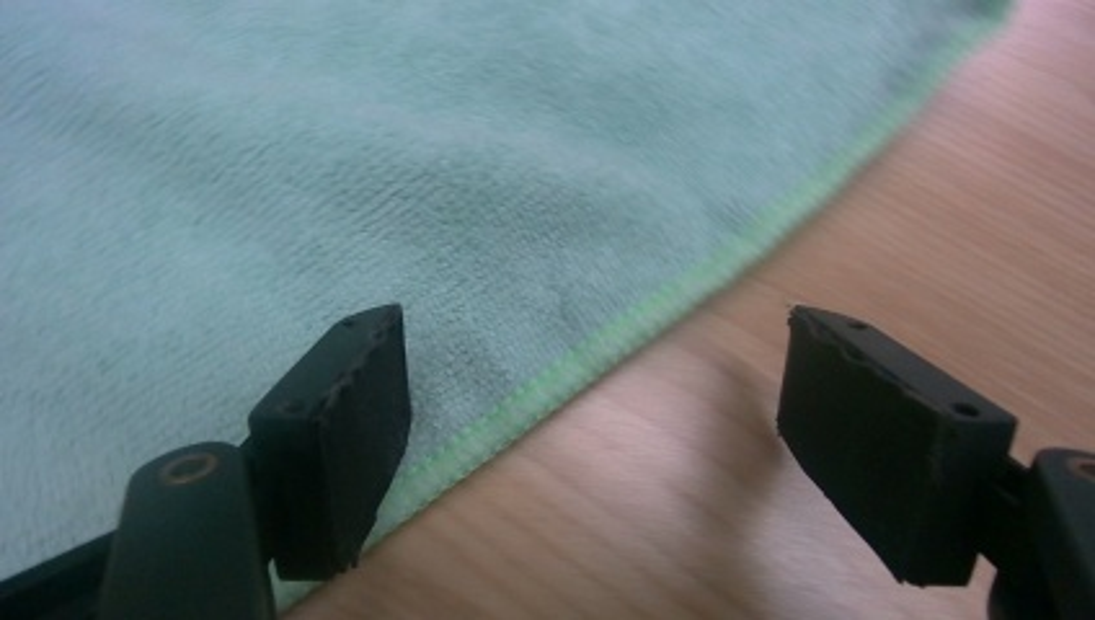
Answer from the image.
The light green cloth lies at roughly 123 mm from the camera.
